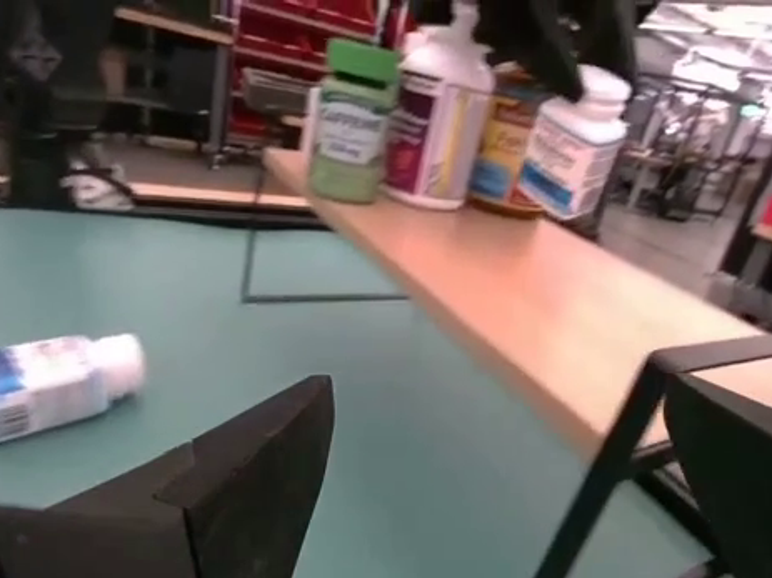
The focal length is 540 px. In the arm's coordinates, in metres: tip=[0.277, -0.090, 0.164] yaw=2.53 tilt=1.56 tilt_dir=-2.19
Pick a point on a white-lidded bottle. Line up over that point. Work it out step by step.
White-lidded bottle: pixel (446, 72)
Spot straight below the gripper: below the image
Offset right in the image ≈ -0.026 m
Offset up in the image ≈ 0.272 m
Image right, in the arm's axes = (cos(yaw), sin(yaw)) = (cos(2.53), sin(2.53)) = (-0.819, 0.574)
Image up, in the arm's axes = (-sin(yaw), cos(yaw)) = (-0.574, -0.819)
Move = offset right * image right + offset up * image up = -0.026 * (-0.819, 0.574) + 0.272 * (-0.574, -0.819) = (-0.135, -0.238) m
Goal = tip + move = (0.277, -0.090) + (-0.135, -0.238) = (0.142, -0.328) m
Length of the move = sqrt((-0.135)^2 + (-0.238)^2) = 0.274 m
Lined up before the move (within 0.02 m)? 0.274 >= 0.02, so no
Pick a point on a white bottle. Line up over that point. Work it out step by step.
White bottle: pixel (45, 383)
Spot straight below the gripper: below the image
Offset right in the image ≈ -0.203 m
Offset up in the image ≈ 0.158 m
Image right, in the arm's axes = (cos(yaw), sin(yaw)) = (cos(2.53), sin(2.53)) = (-0.819, 0.574)
Image up, in the arm's axes = (-sin(yaw), cos(yaw)) = (-0.574, -0.819)
Move = offset right * image right + offset up * image up = -0.203 * (-0.819, 0.574) + 0.158 * (-0.574, -0.819) = (0.076, -0.246) m
Goal = tip + move = (0.277, -0.090) + (0.076, -0.246) = (0.353, -0.336) m
Length of the move = sqrt(0.076^2 + (-0.246)^2) = 0.257 m
Lined up before the move (within 0.02 m)? 0.257 >= 0.02, so no
